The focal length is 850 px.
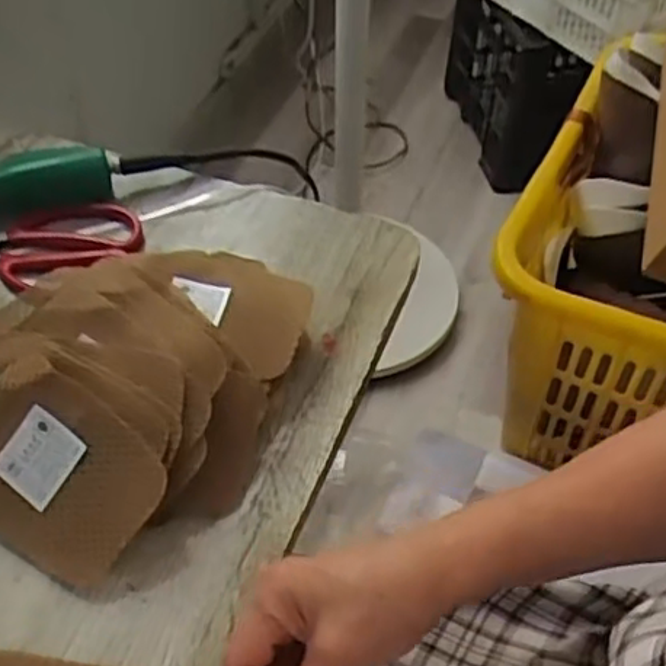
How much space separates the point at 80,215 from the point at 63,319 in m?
0.175

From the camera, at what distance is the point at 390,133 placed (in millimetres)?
1686

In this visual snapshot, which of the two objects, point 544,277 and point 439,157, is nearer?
point 544,277

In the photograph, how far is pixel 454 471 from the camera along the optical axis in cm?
112.5

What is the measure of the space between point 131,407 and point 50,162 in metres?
0.270

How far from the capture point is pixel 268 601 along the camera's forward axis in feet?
1.231

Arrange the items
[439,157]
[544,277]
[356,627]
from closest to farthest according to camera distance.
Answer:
[356,627] → [544,277] → [439,157]

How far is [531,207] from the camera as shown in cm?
90.9

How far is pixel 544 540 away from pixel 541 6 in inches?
46.02

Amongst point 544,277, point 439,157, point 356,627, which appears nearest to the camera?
point 356,627

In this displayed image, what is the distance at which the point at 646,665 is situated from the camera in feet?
0.884

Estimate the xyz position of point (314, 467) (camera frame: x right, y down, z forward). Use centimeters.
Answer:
(-1.1, 8.3, 51.2)

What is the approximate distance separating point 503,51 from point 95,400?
1.293 meters

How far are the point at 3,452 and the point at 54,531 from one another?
0.055 m

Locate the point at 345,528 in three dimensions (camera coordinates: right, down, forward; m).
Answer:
(0.016, 0.251, 1.062)

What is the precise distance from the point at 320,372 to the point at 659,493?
0.243 m

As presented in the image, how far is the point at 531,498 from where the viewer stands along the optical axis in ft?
1.289

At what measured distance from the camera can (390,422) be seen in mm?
1170

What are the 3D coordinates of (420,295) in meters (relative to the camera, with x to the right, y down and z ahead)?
(0.140, -0.054, 1.379)

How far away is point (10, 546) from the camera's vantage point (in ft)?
1.544

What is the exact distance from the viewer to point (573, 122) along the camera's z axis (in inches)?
40.16
